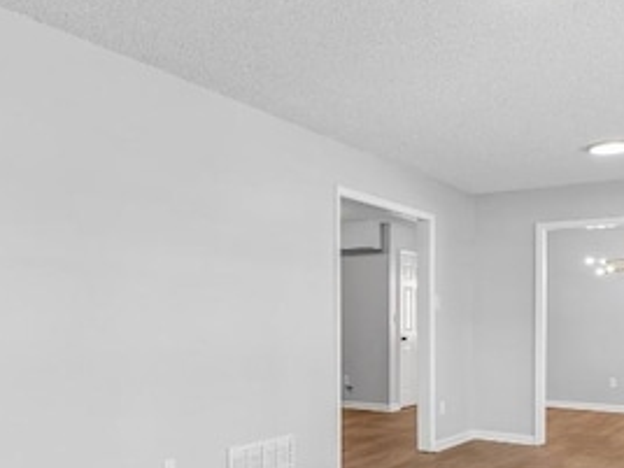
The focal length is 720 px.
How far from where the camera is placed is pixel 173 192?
12.4 ft

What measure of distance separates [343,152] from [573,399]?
20.0ft

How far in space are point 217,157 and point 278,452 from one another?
1.85 metres

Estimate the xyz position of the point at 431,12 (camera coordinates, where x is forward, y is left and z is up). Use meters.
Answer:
(3.19, -0.48, 0.90)

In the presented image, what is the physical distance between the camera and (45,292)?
3.02 m

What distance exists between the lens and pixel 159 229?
3.66 metres

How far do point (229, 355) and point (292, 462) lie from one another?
0.95 meters

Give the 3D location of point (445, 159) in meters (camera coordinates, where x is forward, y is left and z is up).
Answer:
(5.93, -1.04, 0.56)

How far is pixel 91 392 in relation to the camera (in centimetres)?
319

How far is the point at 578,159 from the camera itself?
5.97 metres

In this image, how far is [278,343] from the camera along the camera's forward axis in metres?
4.49

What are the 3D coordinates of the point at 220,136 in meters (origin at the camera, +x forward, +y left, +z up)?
(4.17, 0.54, 0.54)

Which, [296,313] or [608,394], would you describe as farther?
[608,394]

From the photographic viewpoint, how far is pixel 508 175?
21.6 feet

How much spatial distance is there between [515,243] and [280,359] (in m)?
3.55

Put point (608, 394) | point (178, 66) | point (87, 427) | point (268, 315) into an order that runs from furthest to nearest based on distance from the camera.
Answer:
point (608, 394) → point (268, 315) → point (178, 66) → point (87, 427)

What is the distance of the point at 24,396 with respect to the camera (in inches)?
113

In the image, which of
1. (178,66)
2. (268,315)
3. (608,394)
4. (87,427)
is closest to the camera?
(87,427)

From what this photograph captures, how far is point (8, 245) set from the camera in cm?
290

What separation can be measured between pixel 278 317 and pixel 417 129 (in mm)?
1597

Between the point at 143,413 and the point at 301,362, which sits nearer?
the point at 143,413

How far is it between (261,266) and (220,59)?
1290 millimetres

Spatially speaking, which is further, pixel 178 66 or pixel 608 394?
pixel 608 394
